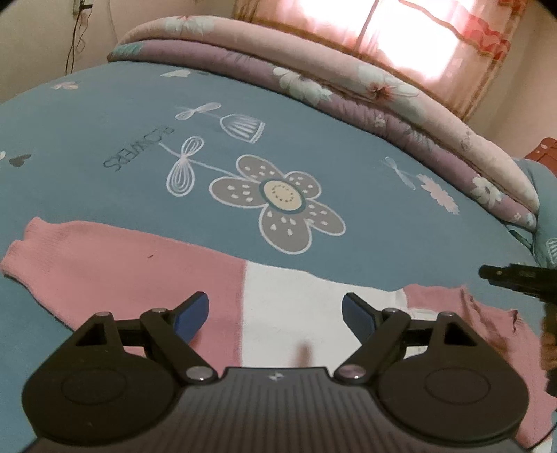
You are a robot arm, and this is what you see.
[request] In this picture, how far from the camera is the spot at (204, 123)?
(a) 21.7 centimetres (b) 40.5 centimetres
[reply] b
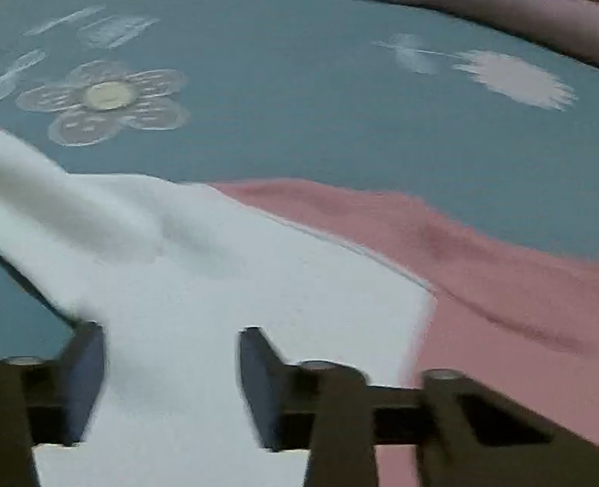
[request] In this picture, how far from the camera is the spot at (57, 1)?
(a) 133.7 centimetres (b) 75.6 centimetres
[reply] b
